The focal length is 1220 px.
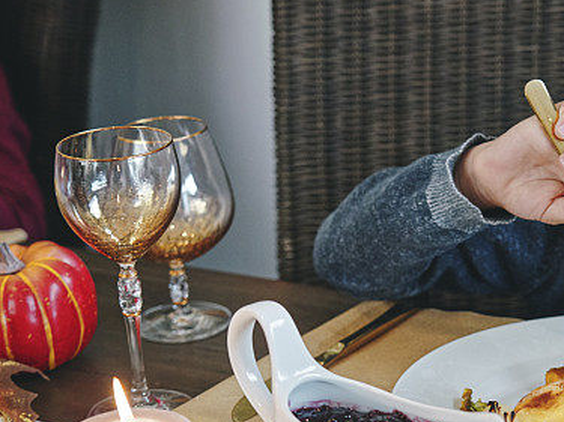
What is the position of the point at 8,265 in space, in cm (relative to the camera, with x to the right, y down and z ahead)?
(-26, 5, 120)

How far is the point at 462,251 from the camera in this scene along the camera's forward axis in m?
1.44

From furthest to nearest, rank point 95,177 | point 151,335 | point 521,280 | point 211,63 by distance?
point 211,63 → point 521,280 → point 151,335 → point 95,177

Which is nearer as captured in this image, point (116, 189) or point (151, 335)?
point (116, 189)

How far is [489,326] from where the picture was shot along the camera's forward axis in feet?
3.91

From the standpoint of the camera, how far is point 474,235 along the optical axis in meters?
1.39

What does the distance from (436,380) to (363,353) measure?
0.11 m

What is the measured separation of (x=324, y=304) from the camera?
1308mm

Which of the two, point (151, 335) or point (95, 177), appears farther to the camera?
point (151, 335)

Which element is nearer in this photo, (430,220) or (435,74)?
(430,220)

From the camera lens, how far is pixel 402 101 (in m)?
1.63

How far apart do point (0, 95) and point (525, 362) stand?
1224mm

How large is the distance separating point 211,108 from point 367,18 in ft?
3.87

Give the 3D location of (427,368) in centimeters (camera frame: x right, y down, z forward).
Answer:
(13, 14, 107)

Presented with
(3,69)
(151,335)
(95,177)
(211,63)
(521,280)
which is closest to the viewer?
(95,177)

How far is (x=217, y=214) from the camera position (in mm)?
1294

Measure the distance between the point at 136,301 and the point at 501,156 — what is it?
0.44 meters

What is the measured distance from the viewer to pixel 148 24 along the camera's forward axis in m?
2.79

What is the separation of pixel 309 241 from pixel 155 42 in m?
1.24

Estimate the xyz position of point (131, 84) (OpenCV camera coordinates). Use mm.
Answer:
(-346, -292, 2870)

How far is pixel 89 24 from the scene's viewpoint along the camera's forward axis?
209 centimetres

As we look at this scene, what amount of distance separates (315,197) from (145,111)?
1.27 m

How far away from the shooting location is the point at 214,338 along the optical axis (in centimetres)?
123
